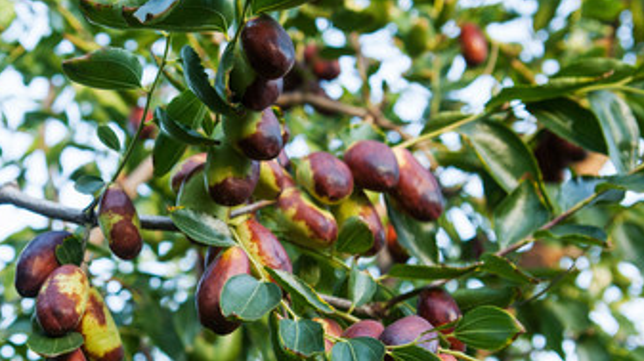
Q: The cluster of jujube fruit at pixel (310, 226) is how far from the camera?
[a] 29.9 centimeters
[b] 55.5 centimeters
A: b
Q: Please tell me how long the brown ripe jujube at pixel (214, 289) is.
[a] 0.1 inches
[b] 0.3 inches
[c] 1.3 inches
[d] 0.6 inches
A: c
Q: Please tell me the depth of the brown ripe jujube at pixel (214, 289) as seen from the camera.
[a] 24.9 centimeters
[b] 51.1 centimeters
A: b
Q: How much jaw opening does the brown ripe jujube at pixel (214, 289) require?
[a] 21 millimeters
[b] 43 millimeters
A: a
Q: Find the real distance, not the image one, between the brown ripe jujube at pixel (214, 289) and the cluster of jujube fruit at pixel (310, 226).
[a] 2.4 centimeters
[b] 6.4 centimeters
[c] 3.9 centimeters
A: b
